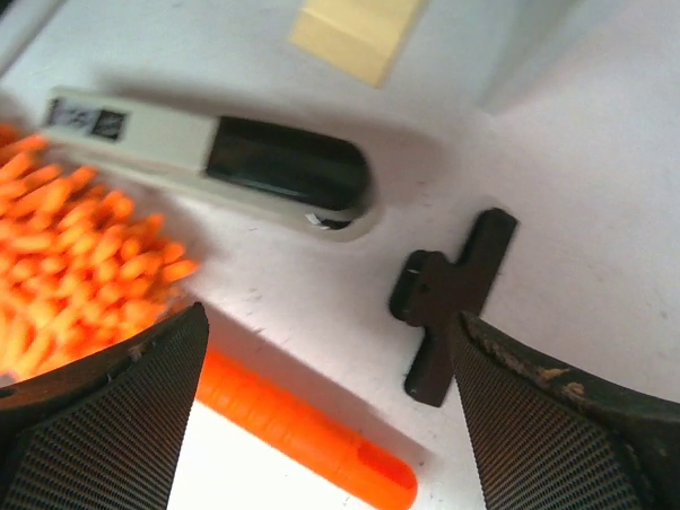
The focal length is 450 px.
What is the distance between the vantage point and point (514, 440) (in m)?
0.10

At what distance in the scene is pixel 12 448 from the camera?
0.06m

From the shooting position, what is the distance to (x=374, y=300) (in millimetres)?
222

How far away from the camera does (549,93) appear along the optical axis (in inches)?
8.99

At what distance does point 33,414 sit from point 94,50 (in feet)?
0.71

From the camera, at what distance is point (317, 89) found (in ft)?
0.74

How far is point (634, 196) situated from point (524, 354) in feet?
0.55

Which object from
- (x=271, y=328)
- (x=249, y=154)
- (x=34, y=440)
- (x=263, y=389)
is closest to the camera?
(x=34, y=440)

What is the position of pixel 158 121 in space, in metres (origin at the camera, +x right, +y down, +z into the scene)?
(-0.072, -0.053, 0.178)

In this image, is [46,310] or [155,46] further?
[155,46]

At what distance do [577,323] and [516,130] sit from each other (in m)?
0.10

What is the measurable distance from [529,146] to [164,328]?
19.2 cm

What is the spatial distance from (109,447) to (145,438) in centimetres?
1.7

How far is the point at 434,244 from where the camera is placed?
22.3cm

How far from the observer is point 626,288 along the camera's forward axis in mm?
225

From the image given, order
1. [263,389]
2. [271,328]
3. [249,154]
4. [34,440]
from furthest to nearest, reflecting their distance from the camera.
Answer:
[271,328], [263,389], [249,154], [34,440]

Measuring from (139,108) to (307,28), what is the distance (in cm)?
9.4

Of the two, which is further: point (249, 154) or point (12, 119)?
point (12, 119)

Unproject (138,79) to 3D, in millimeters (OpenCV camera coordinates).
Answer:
(-101, -88, 223)

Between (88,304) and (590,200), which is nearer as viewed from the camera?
(88,304)

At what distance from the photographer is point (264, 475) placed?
216 millimetres

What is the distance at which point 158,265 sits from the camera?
0.19m

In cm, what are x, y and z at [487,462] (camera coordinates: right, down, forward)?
(3.7, 5.2, 11.2)
